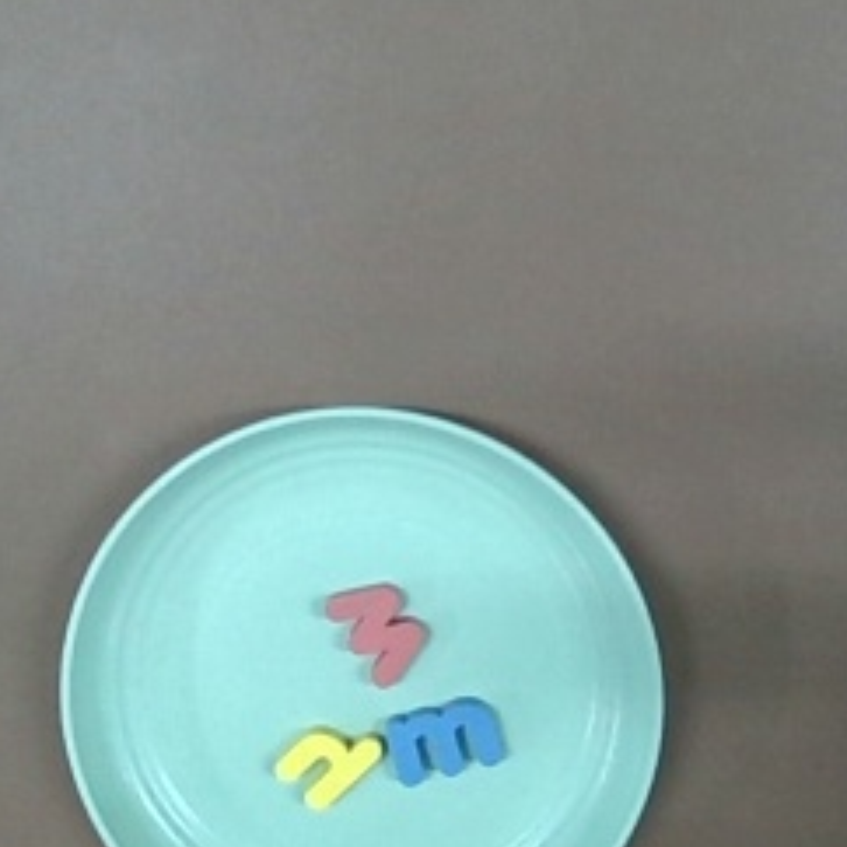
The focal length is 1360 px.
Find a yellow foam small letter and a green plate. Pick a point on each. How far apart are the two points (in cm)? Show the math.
Yellow foam small letter: pixel (351, 761), depth ≈ 46.7 cm
Green plate: pixel (204, 659), depth ≈ 47.0 cm
Gap in the image plane ≈ 6.2 cm
Depth gap = 47.0 - 46.7 = 0.3 cm
Straight-line distance = √(gap in the image plane² + depth gap²) = √(6.2² + 0.3²) = 6.2 cm
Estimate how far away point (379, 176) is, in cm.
44.8
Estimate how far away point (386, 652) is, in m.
0.461
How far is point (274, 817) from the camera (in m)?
0.477
